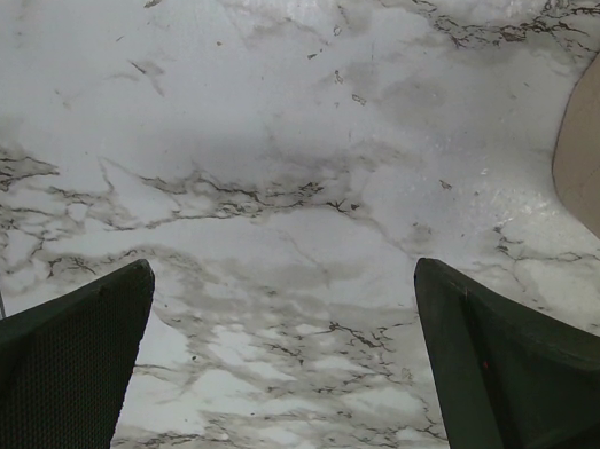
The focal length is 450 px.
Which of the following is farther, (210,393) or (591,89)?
(210,393)

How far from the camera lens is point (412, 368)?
0.237m

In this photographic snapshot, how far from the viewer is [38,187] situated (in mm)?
212

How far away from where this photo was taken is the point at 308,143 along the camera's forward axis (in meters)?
0.194

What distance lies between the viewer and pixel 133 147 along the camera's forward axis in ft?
0.659

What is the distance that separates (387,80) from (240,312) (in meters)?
0.132

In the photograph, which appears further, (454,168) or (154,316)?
(154,316)

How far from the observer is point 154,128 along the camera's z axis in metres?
0.197

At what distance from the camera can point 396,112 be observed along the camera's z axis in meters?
0.186

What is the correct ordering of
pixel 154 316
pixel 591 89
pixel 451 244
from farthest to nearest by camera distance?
pixel 154 316 > pixel 451 244 > pixel 591 89

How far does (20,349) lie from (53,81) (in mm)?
151

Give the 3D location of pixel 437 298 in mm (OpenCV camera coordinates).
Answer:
(39, 21, 127)

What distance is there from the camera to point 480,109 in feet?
0.600

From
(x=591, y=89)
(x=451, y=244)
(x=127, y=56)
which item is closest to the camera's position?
(x=591, y=89)

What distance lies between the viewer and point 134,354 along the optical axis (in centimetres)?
13.5

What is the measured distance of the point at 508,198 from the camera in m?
0.197

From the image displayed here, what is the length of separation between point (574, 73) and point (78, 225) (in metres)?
0.229

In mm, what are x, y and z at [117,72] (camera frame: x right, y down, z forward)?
(-77, -64, 188)

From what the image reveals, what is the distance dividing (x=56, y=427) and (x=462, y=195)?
0.170 meters

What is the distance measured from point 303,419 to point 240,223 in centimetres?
12.3

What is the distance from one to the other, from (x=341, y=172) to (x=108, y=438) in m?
0.131

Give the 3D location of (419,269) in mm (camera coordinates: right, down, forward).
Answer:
(39, 15, 148)

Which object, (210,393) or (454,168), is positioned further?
(210,393)
